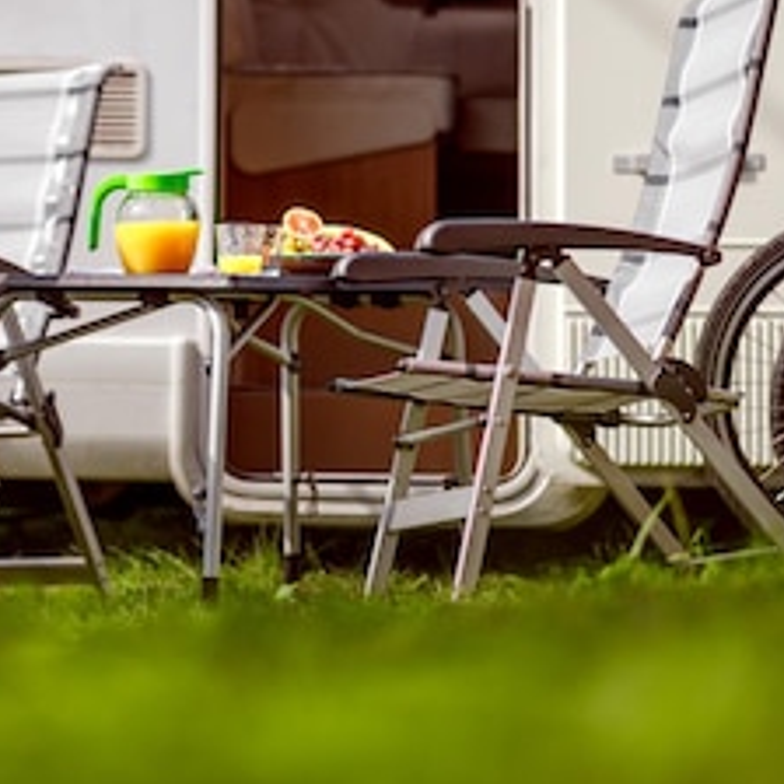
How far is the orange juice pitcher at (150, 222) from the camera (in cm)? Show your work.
Edges: (88, 222), (200, 222)
Actual size ≈ 16.7 cm
Size in pixels = 200 − 88 = 112 px
Focal length ≈ 6250 px
Depth = focal length × actual size / size in pixels = 6250 × 16.7 / 112 = 931.9 cm
